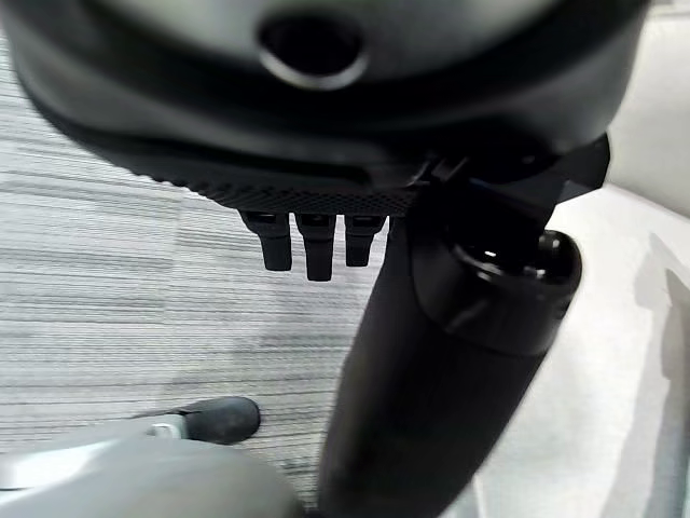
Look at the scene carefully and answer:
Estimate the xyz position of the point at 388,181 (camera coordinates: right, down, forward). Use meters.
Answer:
(0.006, -0.019, 0.067)

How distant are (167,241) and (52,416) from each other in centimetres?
30.6

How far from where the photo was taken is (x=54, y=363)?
49.4 cm

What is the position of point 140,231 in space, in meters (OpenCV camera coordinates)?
(-0.384, -0.070, 0.571)

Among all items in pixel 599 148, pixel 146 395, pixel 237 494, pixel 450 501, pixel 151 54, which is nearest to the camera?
pixel 151 54

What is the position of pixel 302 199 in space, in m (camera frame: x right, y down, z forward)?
(-0.014, -0.017, 0.077)

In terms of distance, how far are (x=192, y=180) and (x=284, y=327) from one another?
0.535 metres

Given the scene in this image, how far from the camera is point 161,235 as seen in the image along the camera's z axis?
57.7 cm

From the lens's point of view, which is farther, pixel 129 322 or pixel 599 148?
pixel 129 322

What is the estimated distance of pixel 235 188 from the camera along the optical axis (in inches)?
2.82

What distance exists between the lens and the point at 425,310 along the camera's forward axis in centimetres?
7.4

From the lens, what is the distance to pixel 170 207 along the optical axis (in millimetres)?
593

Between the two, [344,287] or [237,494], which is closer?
[237,494]

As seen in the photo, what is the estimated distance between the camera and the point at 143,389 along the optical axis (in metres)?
0.511

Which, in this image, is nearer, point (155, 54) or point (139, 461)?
point (155, 54)

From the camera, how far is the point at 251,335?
1.854ft

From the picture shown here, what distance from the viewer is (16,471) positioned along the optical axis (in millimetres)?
177

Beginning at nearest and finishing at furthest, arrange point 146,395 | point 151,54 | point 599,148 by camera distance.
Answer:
point 151,54 → point 599,148 → point 146,395

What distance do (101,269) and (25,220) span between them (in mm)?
151

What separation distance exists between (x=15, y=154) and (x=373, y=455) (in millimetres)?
805

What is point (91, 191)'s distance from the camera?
572mm

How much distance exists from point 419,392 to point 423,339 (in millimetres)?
15

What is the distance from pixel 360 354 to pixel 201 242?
57.6 cm
